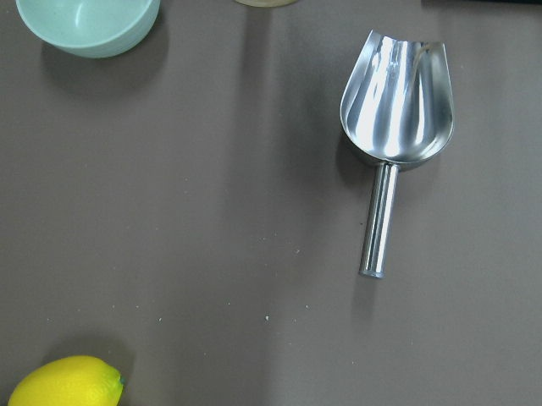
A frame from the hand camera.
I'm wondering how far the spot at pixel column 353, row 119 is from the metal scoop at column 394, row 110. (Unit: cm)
They're about 4.3cm apart.
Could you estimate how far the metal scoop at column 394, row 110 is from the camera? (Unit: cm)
Looks like 35.7cm.
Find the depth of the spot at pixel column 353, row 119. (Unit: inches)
13.6in.
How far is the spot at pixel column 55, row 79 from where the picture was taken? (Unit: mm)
Its depth is about 405mm.
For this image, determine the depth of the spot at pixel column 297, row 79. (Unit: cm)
39.0cm.
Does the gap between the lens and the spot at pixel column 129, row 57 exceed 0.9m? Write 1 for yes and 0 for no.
0
